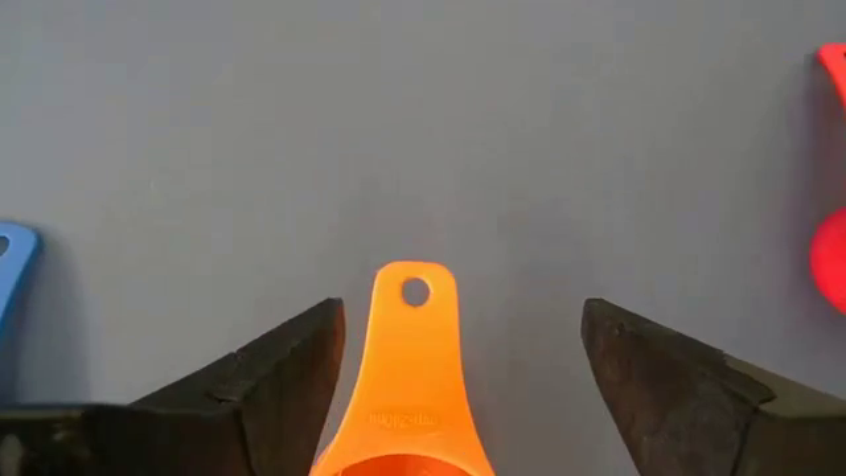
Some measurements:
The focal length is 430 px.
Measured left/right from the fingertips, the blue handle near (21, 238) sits 18 cm to the left.
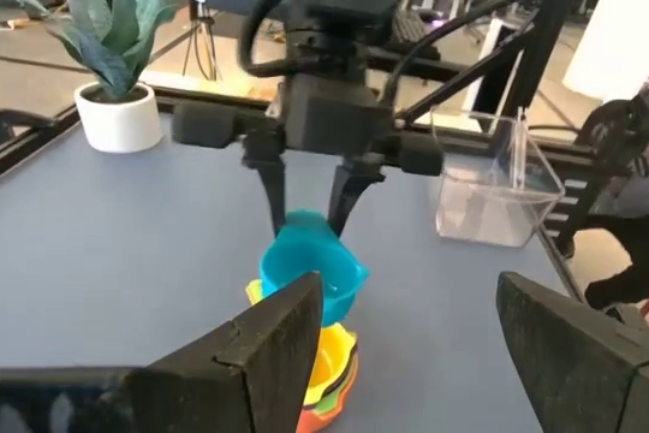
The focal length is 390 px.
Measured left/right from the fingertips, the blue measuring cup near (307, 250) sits 6 cm to the left.
